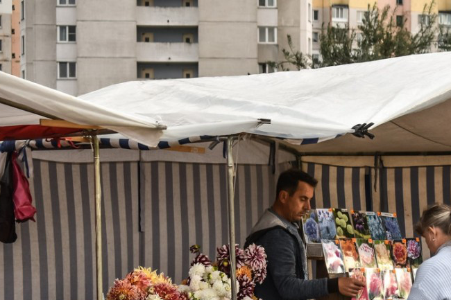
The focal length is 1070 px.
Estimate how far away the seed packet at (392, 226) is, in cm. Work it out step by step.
Edge pixels: (387, 212), (395, 240)
Real span ≈ 21.1 cm
Apparent span = √((395 − 387)² + (240 − 212)²) = 29 px
Depth = focal length × real span ÷ apparent span = 1070 × 21.1 ÷ 29 = 778.5 cm
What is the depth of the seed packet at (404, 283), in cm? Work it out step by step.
Edge pixels: (402, 267), (406, 298)
Real span ≈ 21.5 cm
Apparent span = √((406 − 402)² + (298 − 267)²) = 31 px
Depth = focal length × real span ÷ apparent span = 1070 × 21.5 ÷ 31 = 742.1 cm
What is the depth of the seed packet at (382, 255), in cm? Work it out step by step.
Edge pixels: (380, 240), (386, 270)
Real span ≈ 20.9 cm
Apparent span = √((386 − 380)² + (270 − 240)²) = 31 px
Depth = focal length × real span ÷ apparent span = 1070 × 20.9 ÷ 31 = 721.4 cm
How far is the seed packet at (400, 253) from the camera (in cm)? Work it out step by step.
Edge pixels: (398, 240), (400, 266)
Real span ≈ 19.0 cm
Apparent span = √((400 − 398)² + (266 − 240)²) = 26 px
Depth = focal length × real span ÷ apparent span = 1070 × 19.0 ÷ 26 = 781.9 cm
